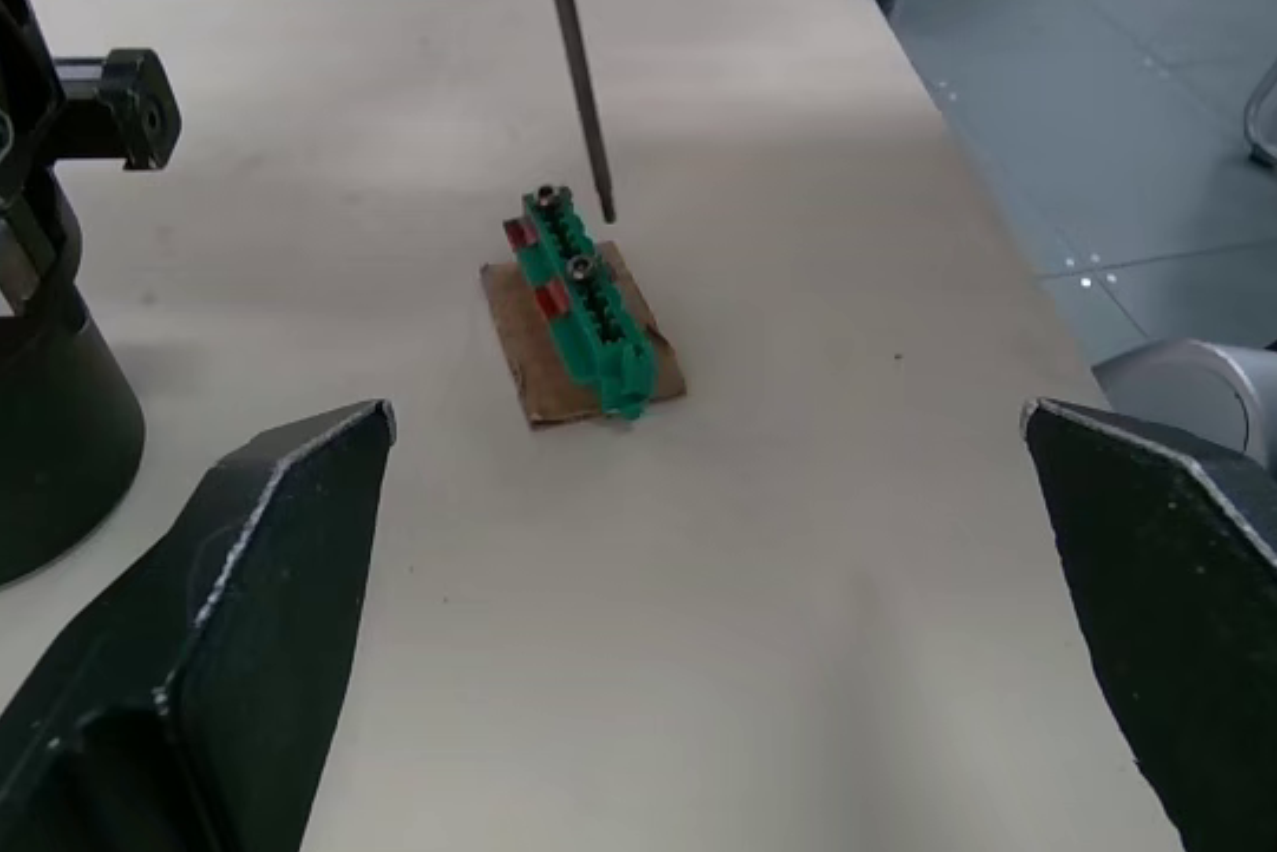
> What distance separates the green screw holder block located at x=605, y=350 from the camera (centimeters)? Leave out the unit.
15.1
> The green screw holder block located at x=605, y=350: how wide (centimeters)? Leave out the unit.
1.3
